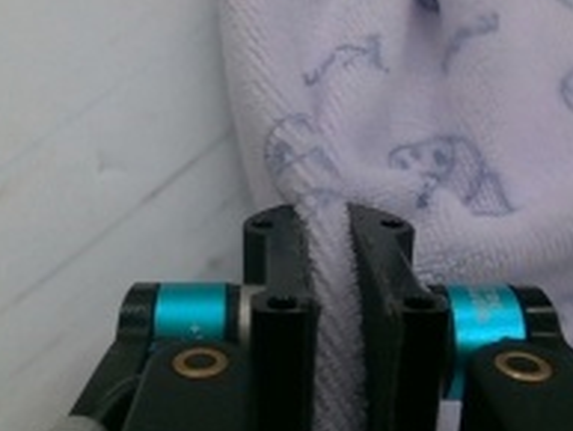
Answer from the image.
Input: Which is the more distant of pixel (46, 414) and pixel (185, 144)? Reply in plain English.
Output: Farther: pixel (185, 144)
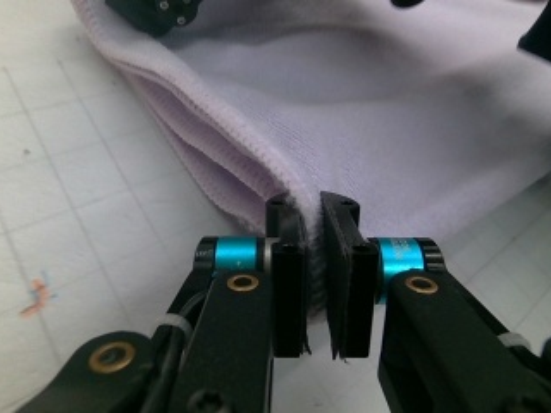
Input: Which is the more distant of pixel (522, 171) and pixel (371, 166)? Reply in plain English.
Output: Farther: pixel (522, 171)
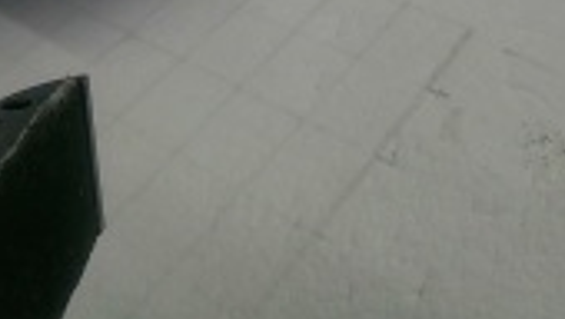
Input: Which is the more distant of pixel (74, 237) and pixel (177, 4)? Reply in plain English.
Output: Farther: pixel (177, 4)
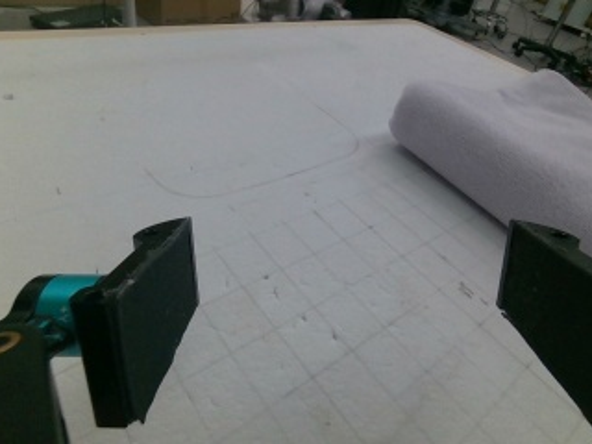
Input: Which is the more distant of pixel (350, 311) and pixel (295, 235)? Reply in plain English.
Output: Farther: pixel (295, 235)
